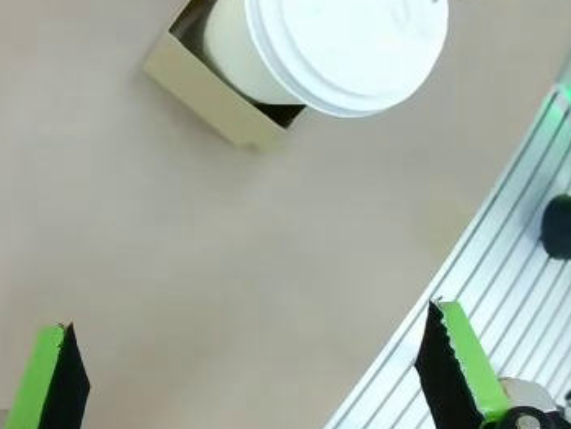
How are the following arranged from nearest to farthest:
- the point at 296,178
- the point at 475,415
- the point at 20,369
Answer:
the point at 475,415 < the point at 20,369 < the point at 296,178

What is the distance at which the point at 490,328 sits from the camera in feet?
2.154

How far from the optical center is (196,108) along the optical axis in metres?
0.368

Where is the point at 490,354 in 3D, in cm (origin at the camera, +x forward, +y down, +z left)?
(65.9, 16.5, -24.3)

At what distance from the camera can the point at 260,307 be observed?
0.400 metres

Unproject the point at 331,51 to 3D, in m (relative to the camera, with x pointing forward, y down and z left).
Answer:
(0.227, -0.064, -0.019)

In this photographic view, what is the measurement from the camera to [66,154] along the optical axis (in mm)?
350

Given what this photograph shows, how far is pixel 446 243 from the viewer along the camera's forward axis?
0.457 m

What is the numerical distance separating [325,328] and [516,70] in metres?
0.278

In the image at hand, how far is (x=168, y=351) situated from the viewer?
1.238ft

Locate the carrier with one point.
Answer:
[216,88]

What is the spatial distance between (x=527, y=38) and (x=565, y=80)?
0.841 feet

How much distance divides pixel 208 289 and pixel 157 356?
0.056m

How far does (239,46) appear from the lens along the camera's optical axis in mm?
261

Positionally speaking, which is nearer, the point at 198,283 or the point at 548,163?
the point at 198,283

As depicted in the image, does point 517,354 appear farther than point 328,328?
Yes

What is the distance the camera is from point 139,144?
0.367 metres

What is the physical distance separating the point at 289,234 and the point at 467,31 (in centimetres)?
23.0

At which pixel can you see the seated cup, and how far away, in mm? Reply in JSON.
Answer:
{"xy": [348, 4], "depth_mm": 227}
